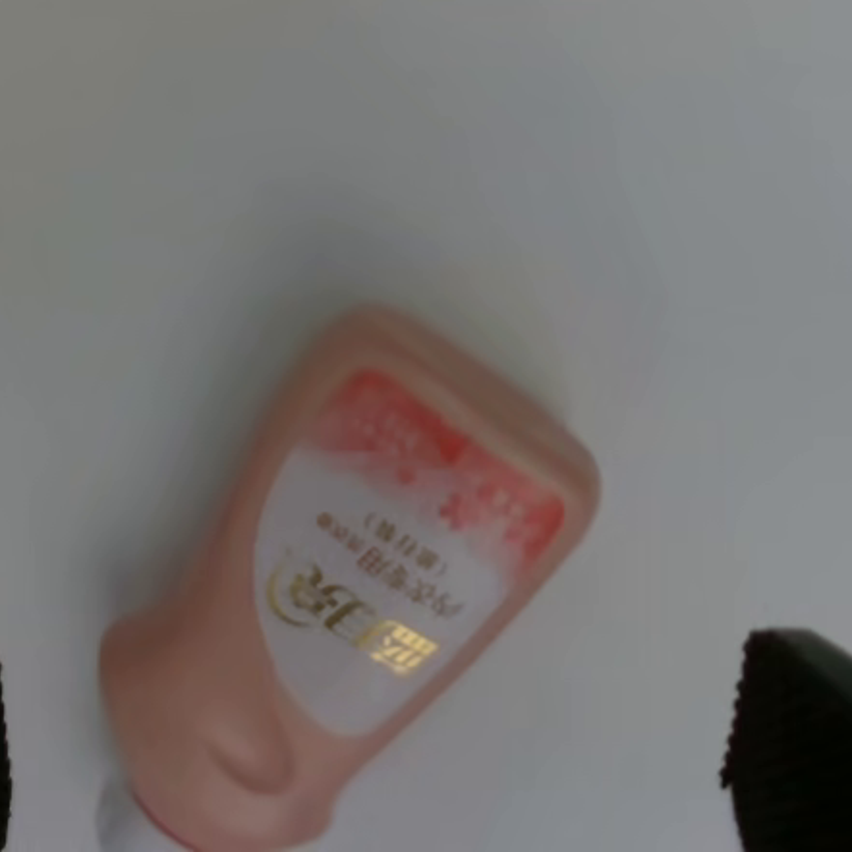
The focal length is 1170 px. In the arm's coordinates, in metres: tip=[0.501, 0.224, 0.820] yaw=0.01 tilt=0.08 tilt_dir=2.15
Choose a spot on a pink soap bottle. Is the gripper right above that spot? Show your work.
Pink soap bottle: at (408, 499)
Going straight down, the gripper lands at: (364, 470)
Error right in the image ≈ 0.007 m
Error up in the image ≈ -0.004 m
Image right, in the arm's axes = (cos(yaw), sin(yaw)) = (cos(0.01), sin(0.01)) = (1.000, 0.010)
Image up, in the arm's axes = (-sin(yaw), cos(yaw)) = (-0.010, 1.000)
Move = error right × image right + error up × image up = 0.007 × (1.000, 0.010) + (-0.004) × (-0.010, 1.000) = (0.007, -0.004) m
New position = tip + move = (0.501, 0.224) + (0.007, -0.004) = (0.508, 0.220) m
Length of the move = √(0.007² + (-0.004)²) = 0.008 m
Lined up (within 0.02 m)? 0.008 < 0.02, so yes
